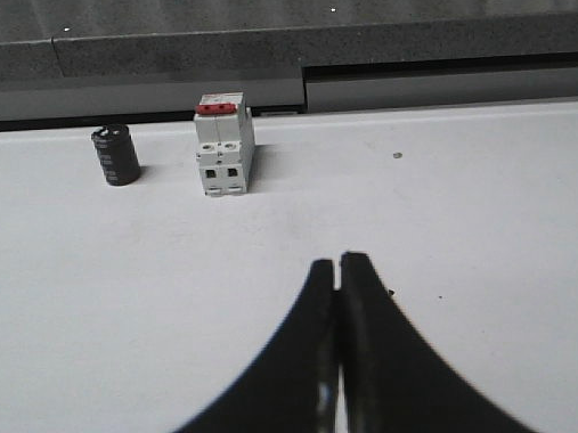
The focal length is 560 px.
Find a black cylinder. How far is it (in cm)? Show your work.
Pixel: (112, 139)
Edge pixels: (107, 126), (127, 183)
Apparent span = sqrt((127 - 107)^2 + (183 - 126)^2) = 60 px
Real span: about 5.1 cm
Depth = focal length * real span / apparent span = 560 * 5.1 / 60 = 47.6 cm
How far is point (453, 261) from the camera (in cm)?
38.3
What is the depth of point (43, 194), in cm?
47.9
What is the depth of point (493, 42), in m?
0.533
